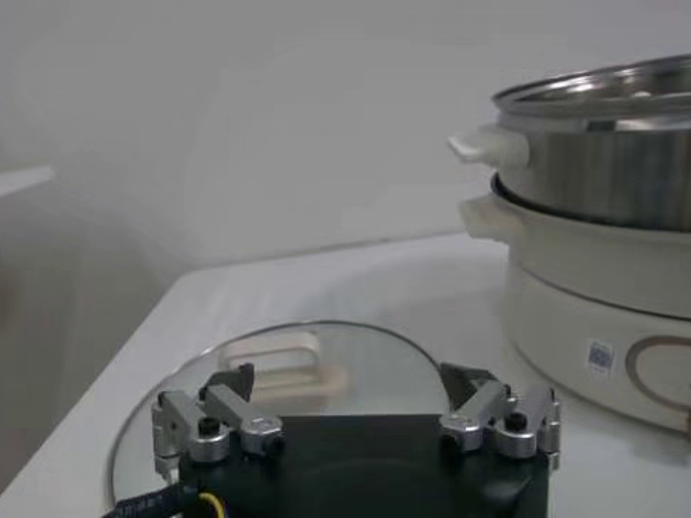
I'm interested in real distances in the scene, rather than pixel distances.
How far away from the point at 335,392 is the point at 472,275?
0.929ft

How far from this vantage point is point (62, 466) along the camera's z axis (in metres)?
0.366

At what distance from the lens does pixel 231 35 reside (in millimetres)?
635

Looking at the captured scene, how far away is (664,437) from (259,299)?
0.449 m

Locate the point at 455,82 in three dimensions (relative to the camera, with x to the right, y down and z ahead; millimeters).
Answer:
(153, -247, 656)

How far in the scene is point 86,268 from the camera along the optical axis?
0.761 metres

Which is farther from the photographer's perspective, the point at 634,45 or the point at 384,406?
the point at 634,45

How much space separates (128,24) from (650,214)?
669mm

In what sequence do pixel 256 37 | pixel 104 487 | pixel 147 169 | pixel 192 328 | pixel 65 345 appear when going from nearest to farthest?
pixel 104 487
pixel 192 328
pixel 256 37
pixel 147 169
pixel 65 345

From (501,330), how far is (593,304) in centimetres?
15.3

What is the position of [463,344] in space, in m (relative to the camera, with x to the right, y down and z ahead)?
(0.113, 0.082, 0.449)

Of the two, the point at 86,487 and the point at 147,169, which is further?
the point at 147,169

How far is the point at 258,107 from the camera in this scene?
669 mm

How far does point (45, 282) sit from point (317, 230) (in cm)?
48.3

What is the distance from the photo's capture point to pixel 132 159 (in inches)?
27.43

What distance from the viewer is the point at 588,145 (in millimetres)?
280

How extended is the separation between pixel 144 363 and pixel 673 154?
49.9 cm

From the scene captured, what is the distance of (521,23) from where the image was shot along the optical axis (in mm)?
628

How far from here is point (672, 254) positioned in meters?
0.267

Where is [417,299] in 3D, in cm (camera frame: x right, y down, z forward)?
(8.4, 4.7, 55.0)

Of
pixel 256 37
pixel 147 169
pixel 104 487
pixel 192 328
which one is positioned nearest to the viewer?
pixel 104 487

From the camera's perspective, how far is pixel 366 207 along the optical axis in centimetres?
72.1

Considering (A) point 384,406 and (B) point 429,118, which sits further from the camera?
(B) point 429,118
